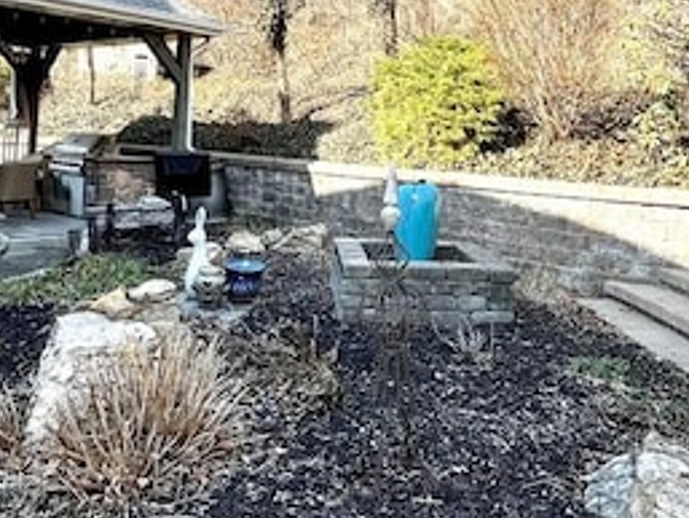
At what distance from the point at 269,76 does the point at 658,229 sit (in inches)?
305

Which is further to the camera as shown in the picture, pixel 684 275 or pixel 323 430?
pixel 684 275

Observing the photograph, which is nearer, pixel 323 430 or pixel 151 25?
pixel 323 430

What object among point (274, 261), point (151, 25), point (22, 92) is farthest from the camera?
point (22, 92)

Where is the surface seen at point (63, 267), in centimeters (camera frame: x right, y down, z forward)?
(-240, 2, 652)

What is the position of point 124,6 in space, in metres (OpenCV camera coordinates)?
(-2.44, -2.80, 7.94)

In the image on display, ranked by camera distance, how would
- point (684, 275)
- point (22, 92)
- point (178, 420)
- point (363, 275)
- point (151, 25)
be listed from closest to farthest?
point (178, 420) → point (363, 275) → point (684, 275) → point (151, 25) → point (22, 92)

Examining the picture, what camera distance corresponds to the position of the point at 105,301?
4.54 meters

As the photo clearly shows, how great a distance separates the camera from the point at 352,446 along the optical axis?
312 centimetres

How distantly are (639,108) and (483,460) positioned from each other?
5424 mm

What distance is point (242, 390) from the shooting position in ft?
11.3

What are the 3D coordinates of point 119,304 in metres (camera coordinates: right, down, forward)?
(-1.31, 0.23, 4.49)

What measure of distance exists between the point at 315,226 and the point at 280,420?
4873 millimetres

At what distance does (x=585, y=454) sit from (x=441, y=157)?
484 cm

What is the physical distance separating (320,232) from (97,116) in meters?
7.29

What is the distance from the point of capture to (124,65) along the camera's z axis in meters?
16.1

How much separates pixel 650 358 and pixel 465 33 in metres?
4.98

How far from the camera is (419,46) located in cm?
768

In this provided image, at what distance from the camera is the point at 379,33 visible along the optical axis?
33.3ft

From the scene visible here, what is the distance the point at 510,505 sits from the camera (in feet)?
8.97

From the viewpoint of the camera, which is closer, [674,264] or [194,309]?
[194,309]

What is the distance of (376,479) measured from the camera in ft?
9.47

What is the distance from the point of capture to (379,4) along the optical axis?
393 inches
